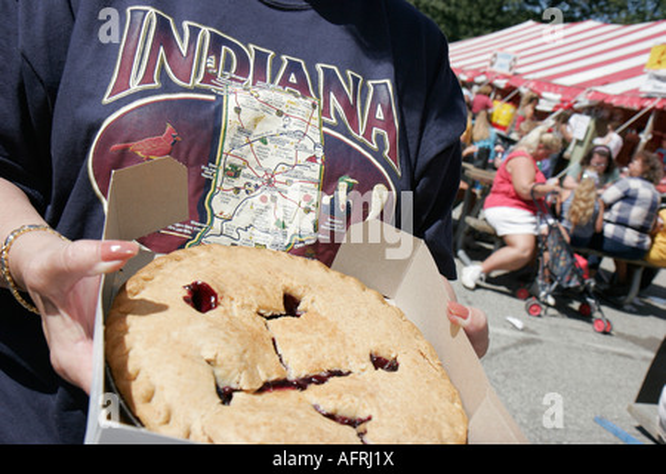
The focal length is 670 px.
Could you tell me whether the stroller would fit into a gap 2 feet wide?

yes

how long the stroller is? Say it as you would aloud.

three feet

Find the depth of the stroller. Say it as you would aloud.

fifteen feet

